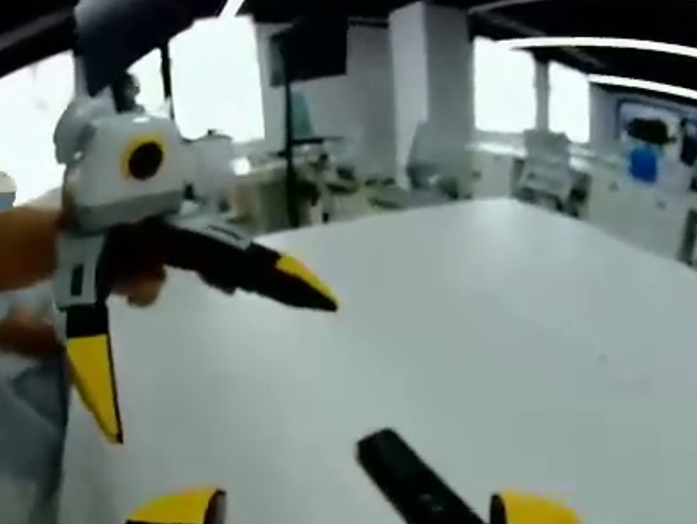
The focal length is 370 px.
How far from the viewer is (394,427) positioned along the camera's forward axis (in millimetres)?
303

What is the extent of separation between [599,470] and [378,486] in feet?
0.634

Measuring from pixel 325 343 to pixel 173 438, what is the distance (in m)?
0.207

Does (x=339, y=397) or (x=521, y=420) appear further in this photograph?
(x=339, y=397)

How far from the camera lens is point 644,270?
0.612m

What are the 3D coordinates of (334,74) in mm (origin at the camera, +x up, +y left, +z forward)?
(971, 73, 1754)

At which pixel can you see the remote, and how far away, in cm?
(422, 505), 21.2 cm

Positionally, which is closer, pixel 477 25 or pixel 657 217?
pixel 657 217

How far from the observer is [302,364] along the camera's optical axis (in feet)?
1.305

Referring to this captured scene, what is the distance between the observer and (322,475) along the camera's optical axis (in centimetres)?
25.8

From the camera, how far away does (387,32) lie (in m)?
3.906

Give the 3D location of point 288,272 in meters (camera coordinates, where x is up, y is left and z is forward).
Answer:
(-0.006, 0.036, 0.221)

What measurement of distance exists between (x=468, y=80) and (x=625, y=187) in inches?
96.42

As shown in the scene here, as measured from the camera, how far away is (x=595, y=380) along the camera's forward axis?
0.334m

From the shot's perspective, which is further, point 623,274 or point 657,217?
point 657,217

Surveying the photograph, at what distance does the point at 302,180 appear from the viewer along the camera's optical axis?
7.641ft

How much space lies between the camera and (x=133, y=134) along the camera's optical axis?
0.569 feet

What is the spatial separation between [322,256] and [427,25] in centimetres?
391.4
